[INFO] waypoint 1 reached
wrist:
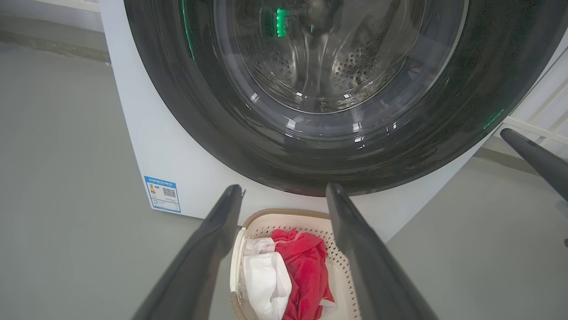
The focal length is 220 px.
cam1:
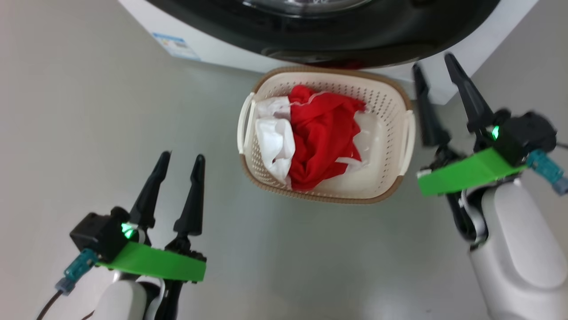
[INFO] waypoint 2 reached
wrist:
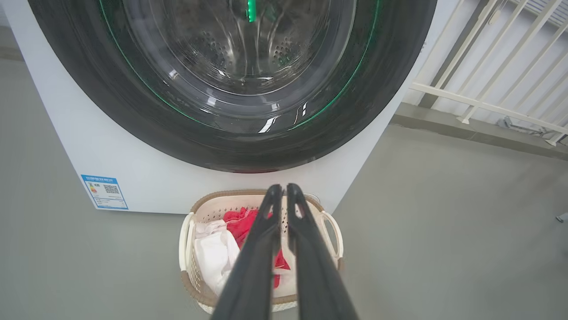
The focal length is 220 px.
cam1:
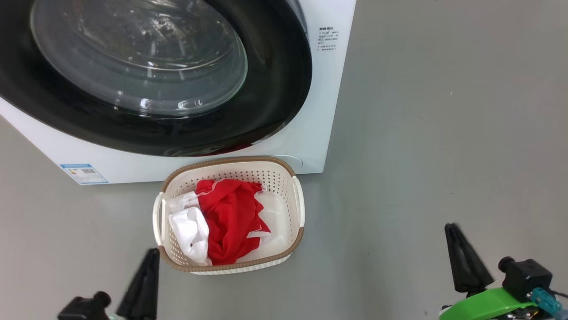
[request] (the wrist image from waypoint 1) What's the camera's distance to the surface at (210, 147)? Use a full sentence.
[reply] The camera sees the surface at (210, 147) at a depth of 13.5 inches.
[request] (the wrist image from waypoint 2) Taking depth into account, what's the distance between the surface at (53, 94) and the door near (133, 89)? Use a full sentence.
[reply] The distance from the surface at (53, 94) to the door near (133, 89) is 5.7 inches.
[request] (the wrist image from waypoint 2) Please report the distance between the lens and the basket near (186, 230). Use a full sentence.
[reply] The z-distance from the camera to the basket near (186, 230) is 14.8 inches.
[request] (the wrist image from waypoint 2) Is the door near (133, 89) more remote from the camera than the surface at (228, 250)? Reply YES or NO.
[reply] NO
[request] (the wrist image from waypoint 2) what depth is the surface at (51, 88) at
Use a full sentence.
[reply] The scene depth at the surface at (51, 88) is 12.2 inches.
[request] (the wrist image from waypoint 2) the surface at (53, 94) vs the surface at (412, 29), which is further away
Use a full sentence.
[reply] Given the surface at (53, 94) and the surface at (412, 29), the farther one from the lens is the surface at (53, 94).
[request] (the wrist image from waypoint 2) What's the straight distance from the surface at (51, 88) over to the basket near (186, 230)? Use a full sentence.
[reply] A string stretched from the surface at (51, 88) to the basket near (186, 230) would measure 12.0 inches.
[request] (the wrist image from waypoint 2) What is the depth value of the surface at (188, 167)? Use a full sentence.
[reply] The surface at (188, 167) is at a depth of 17.1 inches.
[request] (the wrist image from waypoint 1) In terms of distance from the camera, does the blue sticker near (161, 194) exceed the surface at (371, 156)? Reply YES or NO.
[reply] YES
